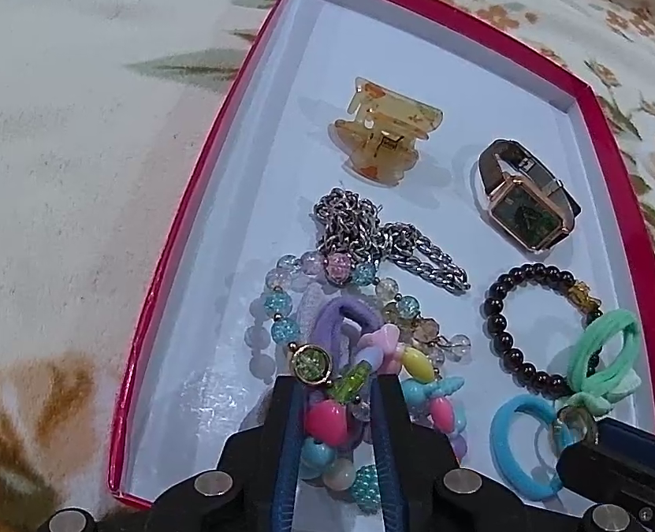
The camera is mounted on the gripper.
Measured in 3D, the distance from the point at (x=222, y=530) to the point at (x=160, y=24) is 24.9 centimetres.
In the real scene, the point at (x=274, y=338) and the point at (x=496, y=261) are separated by 11.4 centimetres, point to point.
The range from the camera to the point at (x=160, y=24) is 23.1 centimetres.
